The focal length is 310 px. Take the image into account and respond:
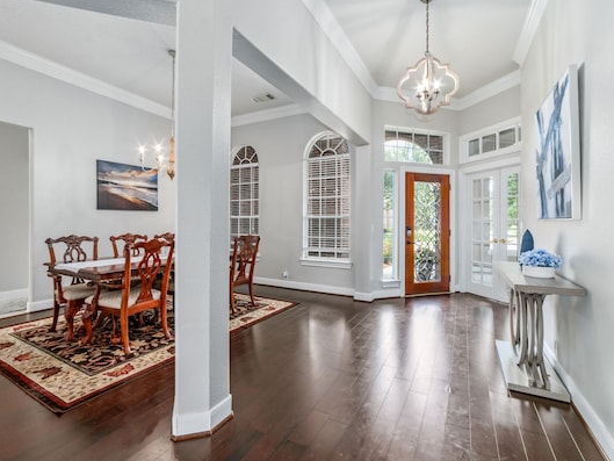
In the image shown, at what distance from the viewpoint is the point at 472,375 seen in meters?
2.54

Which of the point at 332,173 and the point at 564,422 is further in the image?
the point at 332,173

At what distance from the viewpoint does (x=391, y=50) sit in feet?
12.6

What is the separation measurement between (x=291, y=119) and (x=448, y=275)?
3.93 meters

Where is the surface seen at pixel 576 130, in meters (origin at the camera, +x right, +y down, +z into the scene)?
(1.77, -0.66, 2.09)

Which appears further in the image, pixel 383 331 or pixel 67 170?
pixel 67 170

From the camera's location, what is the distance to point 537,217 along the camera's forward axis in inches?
118

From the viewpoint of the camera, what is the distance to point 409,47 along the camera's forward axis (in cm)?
378

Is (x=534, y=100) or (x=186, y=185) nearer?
(x=186, y=185)

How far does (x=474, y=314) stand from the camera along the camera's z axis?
419cm

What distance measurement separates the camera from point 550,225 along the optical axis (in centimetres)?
282

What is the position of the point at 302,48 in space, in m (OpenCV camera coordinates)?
(-0.05, -1.66, 2.78)

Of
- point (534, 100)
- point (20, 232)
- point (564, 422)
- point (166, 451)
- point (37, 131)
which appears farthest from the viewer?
point (20, 232)

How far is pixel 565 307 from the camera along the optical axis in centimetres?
241

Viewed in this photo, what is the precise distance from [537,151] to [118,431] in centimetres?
389

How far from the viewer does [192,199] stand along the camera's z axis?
1.71 metres

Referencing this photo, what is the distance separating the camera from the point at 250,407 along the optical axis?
203cm

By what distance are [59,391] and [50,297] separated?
269 centimetres

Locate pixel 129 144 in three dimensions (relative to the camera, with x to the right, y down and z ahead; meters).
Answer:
(-3.01, -1.45, 5.07)

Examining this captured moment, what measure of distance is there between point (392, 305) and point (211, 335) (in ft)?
11.1

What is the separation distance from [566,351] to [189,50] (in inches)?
130

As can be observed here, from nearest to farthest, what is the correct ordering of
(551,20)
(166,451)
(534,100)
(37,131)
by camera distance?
(166,451), (551,20), (534,100), (37,131)

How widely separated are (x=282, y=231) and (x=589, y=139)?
4428 mm
